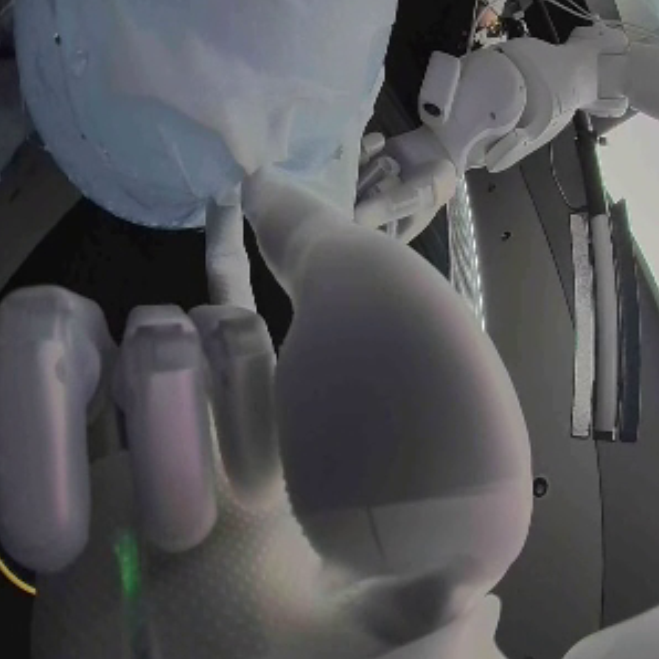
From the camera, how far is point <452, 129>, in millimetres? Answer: 261 millimetres
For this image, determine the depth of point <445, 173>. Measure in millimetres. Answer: 268 millimetres
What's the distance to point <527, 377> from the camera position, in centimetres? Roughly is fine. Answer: 129 centimetres
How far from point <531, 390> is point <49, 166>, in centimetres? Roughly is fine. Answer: 164 centimetres
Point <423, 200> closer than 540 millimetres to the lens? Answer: Yep
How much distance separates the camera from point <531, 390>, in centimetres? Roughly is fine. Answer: 124 centimetres
